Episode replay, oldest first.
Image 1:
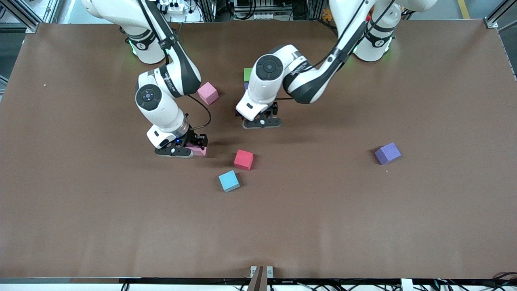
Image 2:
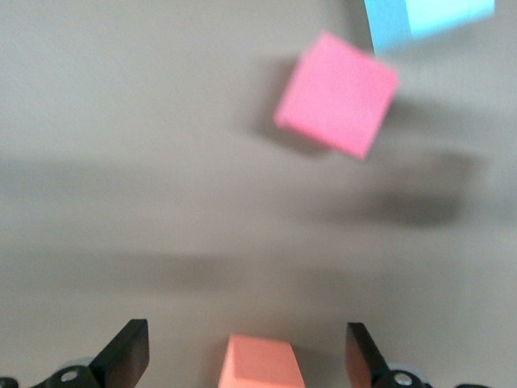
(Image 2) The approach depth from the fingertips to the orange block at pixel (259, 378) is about 8.1 cm.
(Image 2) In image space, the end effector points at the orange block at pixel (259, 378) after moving down.
